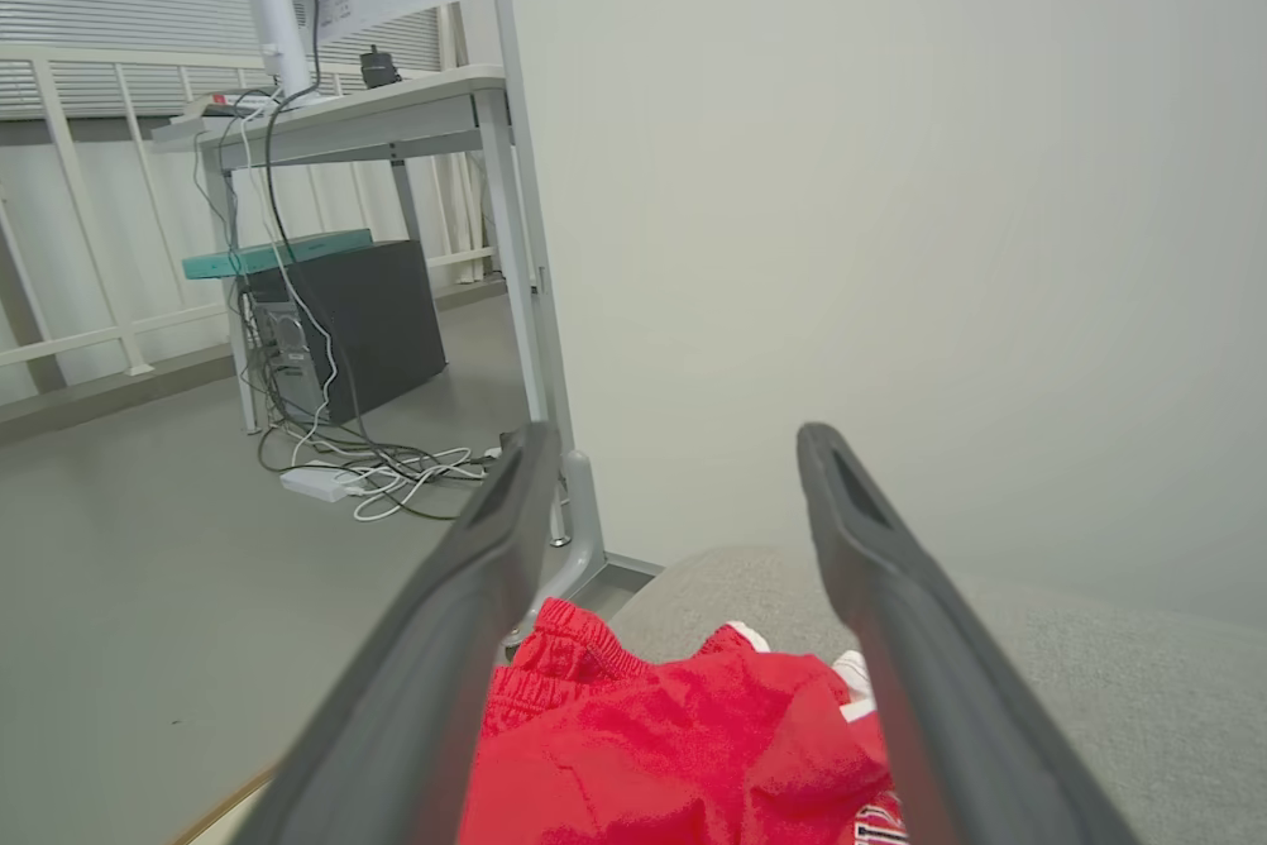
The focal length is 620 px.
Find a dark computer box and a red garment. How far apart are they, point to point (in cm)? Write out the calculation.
Dark computer box: pixel (363, 287), depth ≈ 174.8 cm
Red garment: pixel (678, 765), depth ≈ 24.8 cm
Gap in the image plane ≈ 106.4 cm
Depth gap = 174.8 - 24.8 = 150.0 cm
Distance = √(gap in the image plane² + depth gap²) = √(106.4² + 150.0²) = 183.9 cm
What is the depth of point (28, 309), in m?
1.872
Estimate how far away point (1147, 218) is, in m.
0.506
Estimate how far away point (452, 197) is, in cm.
324.6
